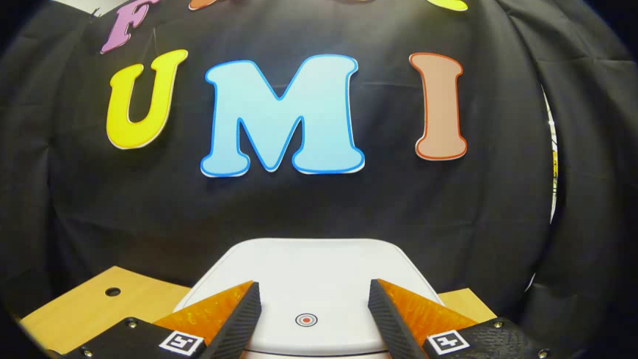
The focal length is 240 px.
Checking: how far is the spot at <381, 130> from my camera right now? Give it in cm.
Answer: 47.1 centimetres or so.
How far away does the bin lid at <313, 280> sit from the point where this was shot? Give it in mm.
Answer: I'd estimate 190 millimetres.
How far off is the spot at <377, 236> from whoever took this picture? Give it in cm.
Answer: It's roughly 49.9 centimetres from the lens.
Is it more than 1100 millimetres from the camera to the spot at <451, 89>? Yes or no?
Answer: No
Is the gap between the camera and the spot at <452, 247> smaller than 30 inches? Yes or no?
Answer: Yes
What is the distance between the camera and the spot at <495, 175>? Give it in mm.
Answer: 480 millimetres, roughly.
